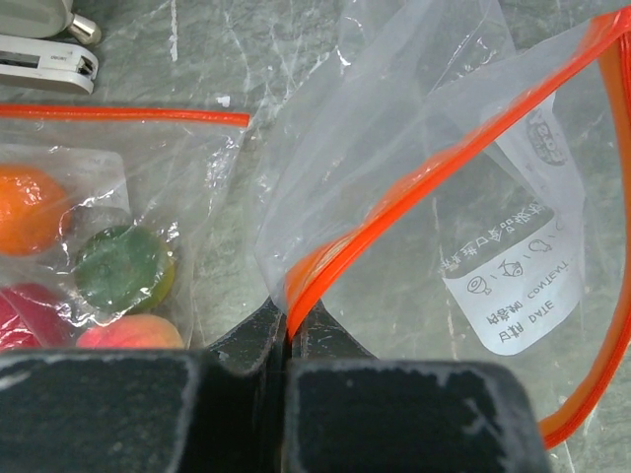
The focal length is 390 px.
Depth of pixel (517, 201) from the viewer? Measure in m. 0.339
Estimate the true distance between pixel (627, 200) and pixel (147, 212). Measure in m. 0.429
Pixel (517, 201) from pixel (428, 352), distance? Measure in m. 0.154
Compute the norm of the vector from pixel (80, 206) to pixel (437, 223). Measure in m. 0.331
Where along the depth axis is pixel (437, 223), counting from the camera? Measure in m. 0.341
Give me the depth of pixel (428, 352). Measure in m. 0.332
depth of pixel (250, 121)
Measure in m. 0.360
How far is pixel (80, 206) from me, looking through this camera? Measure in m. 0.361
